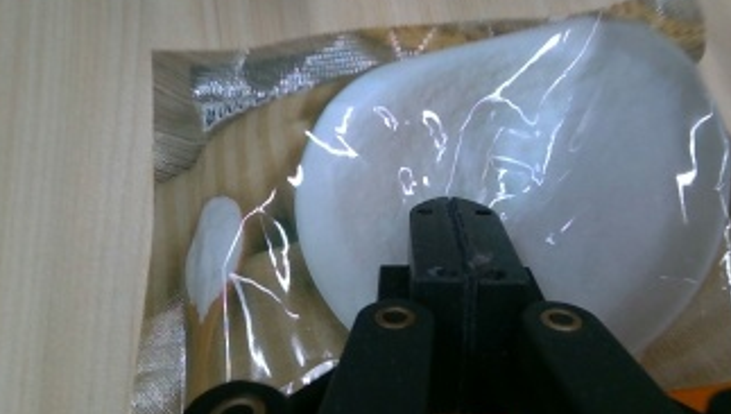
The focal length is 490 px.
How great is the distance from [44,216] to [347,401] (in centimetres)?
12.1

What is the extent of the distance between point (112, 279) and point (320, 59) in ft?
0.263

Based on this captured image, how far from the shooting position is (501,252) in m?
0.082

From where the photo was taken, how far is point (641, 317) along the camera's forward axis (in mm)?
94

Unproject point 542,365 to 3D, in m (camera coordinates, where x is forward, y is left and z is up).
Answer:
(0.061, -0.022, -0.020)

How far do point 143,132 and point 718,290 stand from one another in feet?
0.495

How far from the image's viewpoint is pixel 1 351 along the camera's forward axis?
5.02 inches

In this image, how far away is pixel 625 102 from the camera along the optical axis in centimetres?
11.0

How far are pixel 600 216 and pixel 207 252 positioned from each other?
3.37 inches

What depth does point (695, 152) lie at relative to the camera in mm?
104

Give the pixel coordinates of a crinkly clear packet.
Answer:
[263, 114]

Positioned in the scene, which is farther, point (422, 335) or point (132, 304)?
point (132, 304)

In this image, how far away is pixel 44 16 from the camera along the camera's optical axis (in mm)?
163

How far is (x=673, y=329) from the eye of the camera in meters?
0.096

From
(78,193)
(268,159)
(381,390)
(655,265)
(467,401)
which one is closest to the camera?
(381,390)

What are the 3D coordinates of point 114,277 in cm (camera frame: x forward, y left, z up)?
(13.2, 6.4, -1.8)

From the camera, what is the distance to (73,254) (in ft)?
0.442

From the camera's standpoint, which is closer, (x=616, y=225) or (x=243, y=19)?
(x=616, y=225)
